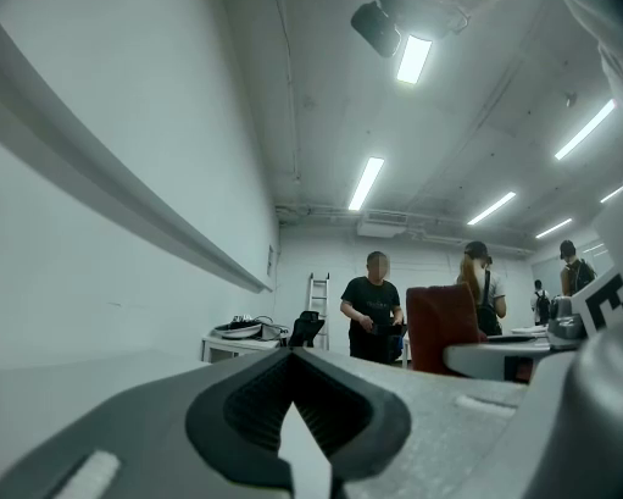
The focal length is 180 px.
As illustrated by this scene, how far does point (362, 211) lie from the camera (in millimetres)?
3780

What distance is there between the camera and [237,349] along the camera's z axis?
1274 mm

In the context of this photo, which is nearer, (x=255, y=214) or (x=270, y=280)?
(x=255, y=214)

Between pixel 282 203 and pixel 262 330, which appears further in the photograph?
pixel 282 203

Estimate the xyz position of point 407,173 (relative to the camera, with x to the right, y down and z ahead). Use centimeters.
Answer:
(167.3, -129.8, 293.1)

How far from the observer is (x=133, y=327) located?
1.944 feet

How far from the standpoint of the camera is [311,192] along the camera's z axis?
3385 mm

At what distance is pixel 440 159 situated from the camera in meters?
2.535

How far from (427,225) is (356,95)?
142.73 inches

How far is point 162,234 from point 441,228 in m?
5.459

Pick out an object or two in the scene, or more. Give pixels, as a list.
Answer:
- cloth (441,312)

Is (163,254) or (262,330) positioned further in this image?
(262,330)

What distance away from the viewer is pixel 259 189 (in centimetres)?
232.1

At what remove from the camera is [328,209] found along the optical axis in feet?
12.471

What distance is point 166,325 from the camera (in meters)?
0.839

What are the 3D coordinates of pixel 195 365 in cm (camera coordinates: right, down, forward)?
(-54.7, 56.3, 68.6)

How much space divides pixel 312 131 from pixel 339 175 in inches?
37.85

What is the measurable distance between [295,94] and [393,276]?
380.9cm
